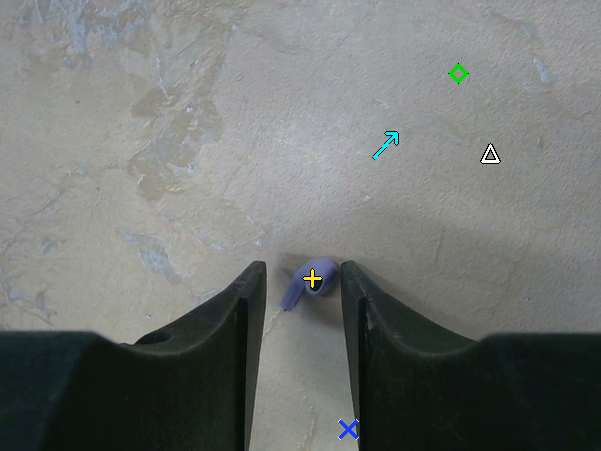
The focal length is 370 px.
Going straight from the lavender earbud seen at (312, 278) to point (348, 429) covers 2.9 inches.
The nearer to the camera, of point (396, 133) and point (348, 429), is point (396, 133).
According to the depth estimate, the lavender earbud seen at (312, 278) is 6.1 inches from the camera.
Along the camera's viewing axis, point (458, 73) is 5.0 inches out.
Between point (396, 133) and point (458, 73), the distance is 1.1 inches.
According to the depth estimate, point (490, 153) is 5.1 inches from the camera.
